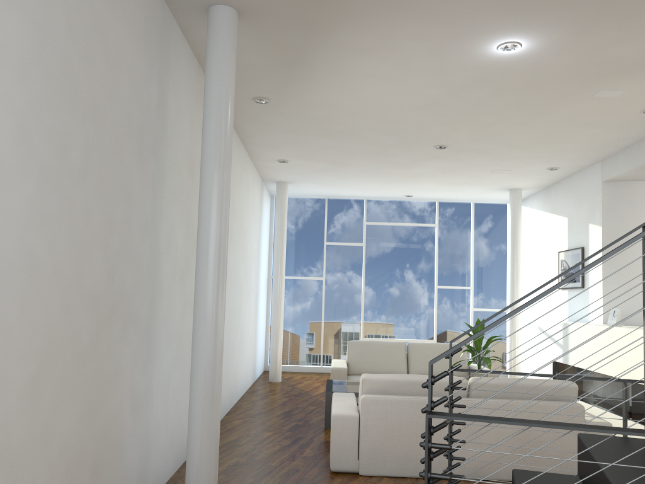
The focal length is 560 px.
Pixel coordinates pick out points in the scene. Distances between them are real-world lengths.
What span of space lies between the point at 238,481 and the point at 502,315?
18.2 ft

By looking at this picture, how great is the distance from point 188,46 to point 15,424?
91.6 inches

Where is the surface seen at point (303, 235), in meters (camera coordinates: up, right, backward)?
(0.30, -0.26, -7.80)

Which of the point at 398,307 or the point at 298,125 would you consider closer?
the point at 298,125

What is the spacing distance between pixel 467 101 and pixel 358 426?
2.32m

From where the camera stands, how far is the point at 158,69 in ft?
8.59

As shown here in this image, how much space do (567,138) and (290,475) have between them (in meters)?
3.52

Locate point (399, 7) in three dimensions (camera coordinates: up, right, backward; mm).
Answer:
(1197, 370, -2681)

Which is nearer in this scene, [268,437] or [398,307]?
[268,437]

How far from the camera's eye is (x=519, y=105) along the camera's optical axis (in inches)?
155

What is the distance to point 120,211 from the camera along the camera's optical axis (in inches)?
86.6

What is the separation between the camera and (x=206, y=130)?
8.78 ft

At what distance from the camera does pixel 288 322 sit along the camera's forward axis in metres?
7.71

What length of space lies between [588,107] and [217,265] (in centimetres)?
292

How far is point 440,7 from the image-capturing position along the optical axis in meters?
2.67

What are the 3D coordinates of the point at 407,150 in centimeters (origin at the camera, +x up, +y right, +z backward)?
(99, 79, -523)

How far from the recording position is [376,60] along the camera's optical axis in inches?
129

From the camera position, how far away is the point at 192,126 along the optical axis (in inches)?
130

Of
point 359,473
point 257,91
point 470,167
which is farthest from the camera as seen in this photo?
point 470,167

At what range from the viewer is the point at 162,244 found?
2.76 m

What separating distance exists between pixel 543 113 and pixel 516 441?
235 centimetres

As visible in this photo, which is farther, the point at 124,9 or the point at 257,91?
the point at 257,91

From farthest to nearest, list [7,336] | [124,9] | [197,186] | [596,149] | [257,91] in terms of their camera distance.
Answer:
[596,149] → [257,91] → [197,186] → [124,9] → [7,336]
